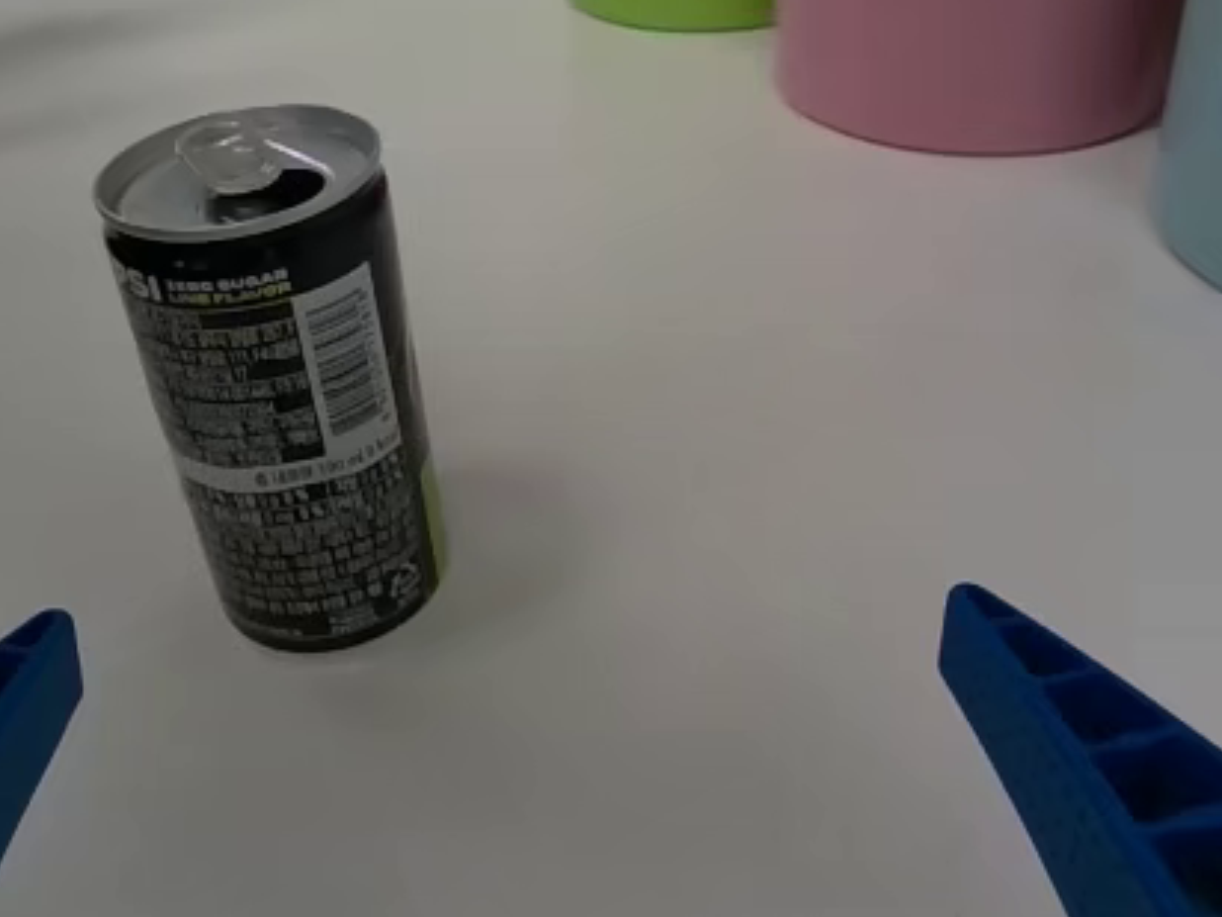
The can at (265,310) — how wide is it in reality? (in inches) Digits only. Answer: 1.9
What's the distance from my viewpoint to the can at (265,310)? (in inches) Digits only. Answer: 7.9
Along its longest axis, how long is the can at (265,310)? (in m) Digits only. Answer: 0.112
